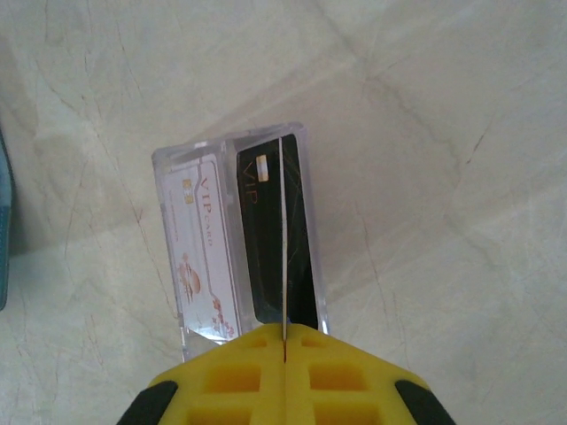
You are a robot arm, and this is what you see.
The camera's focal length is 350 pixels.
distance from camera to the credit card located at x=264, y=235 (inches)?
5.6in
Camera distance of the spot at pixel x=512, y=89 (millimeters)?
182mm
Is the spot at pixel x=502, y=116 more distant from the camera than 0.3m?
no
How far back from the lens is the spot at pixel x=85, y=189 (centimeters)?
20.0cm
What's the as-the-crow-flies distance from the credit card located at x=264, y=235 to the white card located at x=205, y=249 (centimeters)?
3.7cm
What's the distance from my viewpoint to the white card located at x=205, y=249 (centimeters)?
16.3cm
